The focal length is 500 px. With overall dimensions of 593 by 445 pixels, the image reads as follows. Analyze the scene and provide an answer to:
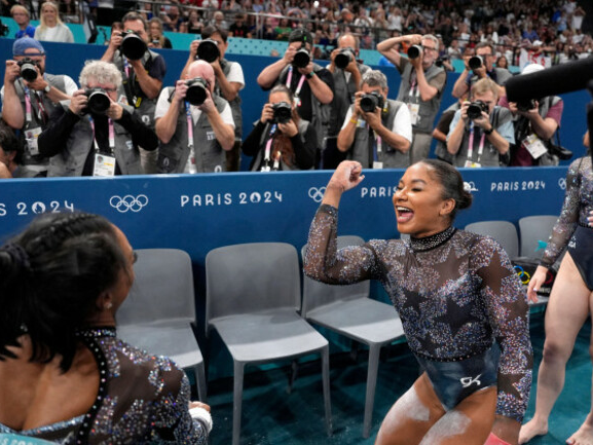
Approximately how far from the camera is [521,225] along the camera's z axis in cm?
415

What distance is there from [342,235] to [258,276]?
0.69 meters

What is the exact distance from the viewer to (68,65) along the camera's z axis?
5554mm

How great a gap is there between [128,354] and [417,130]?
176 inches

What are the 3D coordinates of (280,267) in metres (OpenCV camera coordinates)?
(-0.10, 0.29, 3.21)

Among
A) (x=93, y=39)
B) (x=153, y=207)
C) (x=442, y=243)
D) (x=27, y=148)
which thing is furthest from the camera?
(x=93, y=39)

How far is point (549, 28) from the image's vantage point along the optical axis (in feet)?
45.9

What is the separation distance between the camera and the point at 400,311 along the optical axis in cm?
187

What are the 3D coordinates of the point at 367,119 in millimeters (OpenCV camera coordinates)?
(523, -758, 3705)

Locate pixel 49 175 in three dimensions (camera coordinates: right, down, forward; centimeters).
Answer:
(-159, -31, 328)

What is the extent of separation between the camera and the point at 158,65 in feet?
13.7

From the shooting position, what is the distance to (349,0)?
11860mm

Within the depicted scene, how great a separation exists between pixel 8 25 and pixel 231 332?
5.81m

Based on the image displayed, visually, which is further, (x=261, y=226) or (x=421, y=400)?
(x=261, y=226)

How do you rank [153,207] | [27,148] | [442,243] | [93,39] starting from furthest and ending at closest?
[93,39] > [27,148] > [153,207] > [442,243]

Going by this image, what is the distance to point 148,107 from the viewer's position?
422 cm

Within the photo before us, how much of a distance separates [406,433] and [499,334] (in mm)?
521

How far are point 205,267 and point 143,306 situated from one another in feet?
1.53

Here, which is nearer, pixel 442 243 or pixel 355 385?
pixel 442 243

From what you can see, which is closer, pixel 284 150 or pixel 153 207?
pixel 153 207

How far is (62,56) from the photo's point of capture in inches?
216

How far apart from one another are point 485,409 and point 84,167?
8.82ft

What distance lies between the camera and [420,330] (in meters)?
1.81
